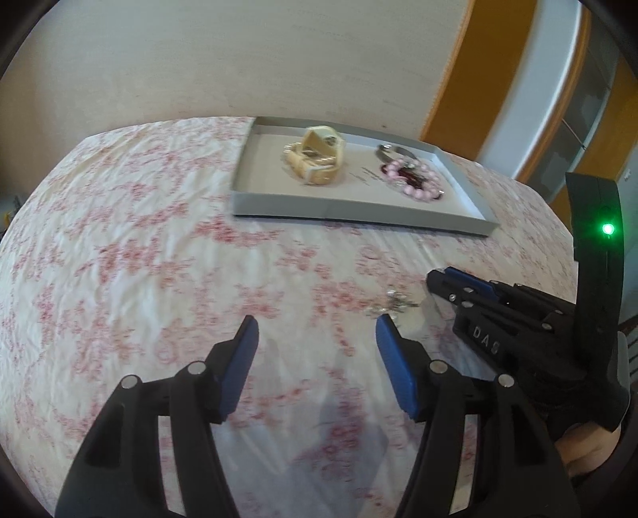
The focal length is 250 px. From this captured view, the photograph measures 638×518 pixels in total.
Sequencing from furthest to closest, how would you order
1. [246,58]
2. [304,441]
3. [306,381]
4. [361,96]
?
1. [361,96]
2. [246,58]
3. [306,381]
4. [304,441]

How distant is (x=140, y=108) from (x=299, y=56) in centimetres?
30.7

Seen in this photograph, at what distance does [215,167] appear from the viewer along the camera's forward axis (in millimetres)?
244

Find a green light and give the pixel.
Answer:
(607, 229)

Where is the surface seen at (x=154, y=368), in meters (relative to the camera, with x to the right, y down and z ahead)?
(-0.100, 0.066, 0.114)

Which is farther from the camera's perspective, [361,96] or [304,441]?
[361,96]

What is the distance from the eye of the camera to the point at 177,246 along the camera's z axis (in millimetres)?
172

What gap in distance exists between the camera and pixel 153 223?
182mm

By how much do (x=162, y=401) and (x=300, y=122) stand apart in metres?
0.349

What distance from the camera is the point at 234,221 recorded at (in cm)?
19.8

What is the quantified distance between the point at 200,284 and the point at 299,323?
74 mm

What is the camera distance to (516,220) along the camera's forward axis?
32.1 cm

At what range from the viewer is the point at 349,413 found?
0.123 m

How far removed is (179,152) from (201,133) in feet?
0.200

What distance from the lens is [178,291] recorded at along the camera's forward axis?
0.150 m

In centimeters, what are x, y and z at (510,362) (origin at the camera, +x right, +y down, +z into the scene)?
(8.7, 4.6, 7.8)

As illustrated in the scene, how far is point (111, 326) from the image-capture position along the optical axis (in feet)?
0.395

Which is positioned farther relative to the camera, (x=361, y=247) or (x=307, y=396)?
(x=361, y=247)
